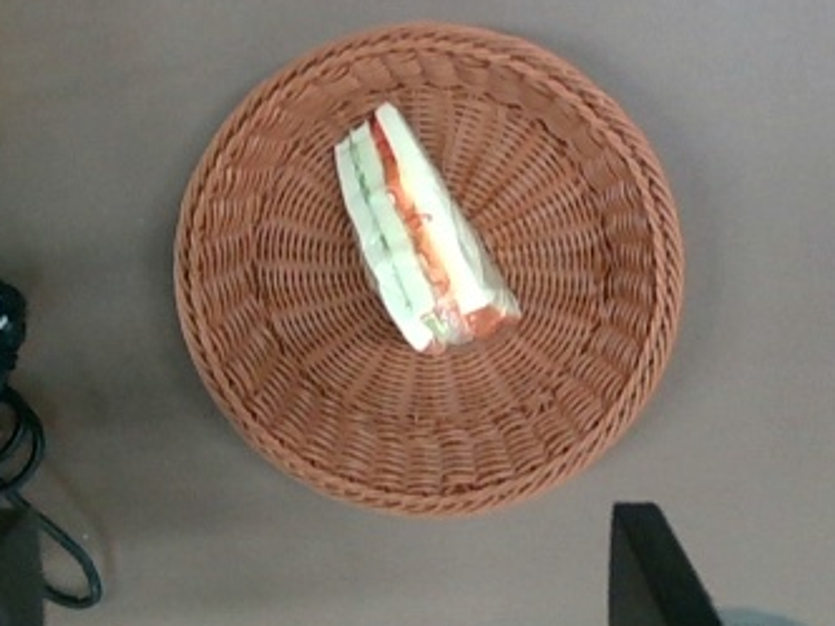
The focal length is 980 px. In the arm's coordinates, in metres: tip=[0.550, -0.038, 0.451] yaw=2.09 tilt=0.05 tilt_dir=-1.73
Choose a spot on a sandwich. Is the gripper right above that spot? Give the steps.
Sandwich: at (421, 237)
Where the gripper would land: (457, 183)
Gap right in the image ≈ -0.016 m
Gap up in the image ≈ -0.018 m
Image right, in the arm's axes = (cos(yaw), sin(yaw)) = (cos(2.09), sin(2.09)) = (-0.496, 0.868)
Image up, in the arm's axes = (-sin(yaw), cos(yaw)) = (-0.868, -0.496)
Move = gap right · image right + gap up · image up = -0.016 · (-0.496, 0.868) + (-0.018) · (-0.868, -0.496) = (0.024, -0.005) m
New position = tip + move = (0.550, -0.038) + (0.024, -0.005) = (0.574, -0.043) m
Length of the move = √(0.024² + (-0.005)²) = 0.025 m
Lined up (within 0.02 m)? 0.025 ≥ 0.02, so no
